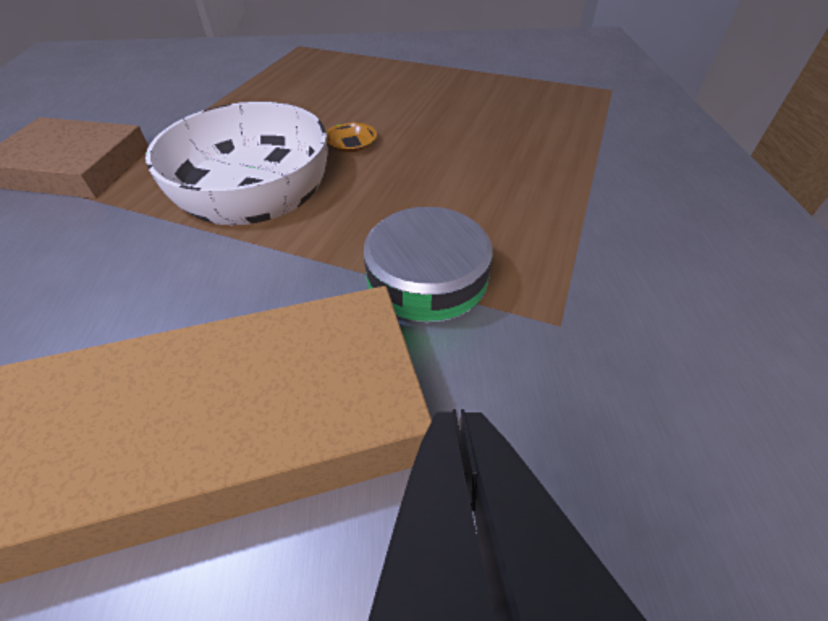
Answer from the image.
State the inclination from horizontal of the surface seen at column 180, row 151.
about 76°

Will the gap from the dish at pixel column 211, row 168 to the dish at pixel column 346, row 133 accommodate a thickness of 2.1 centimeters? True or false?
false

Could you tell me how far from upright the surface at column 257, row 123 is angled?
about 13°

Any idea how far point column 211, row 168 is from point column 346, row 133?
about 13.5 centimeters

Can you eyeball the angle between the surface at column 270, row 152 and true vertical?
about 89°

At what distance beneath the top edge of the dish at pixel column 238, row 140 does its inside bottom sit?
about 3.6 centimeters

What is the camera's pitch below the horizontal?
about 49°

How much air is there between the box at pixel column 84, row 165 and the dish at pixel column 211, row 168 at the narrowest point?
about 5.2 centimeters

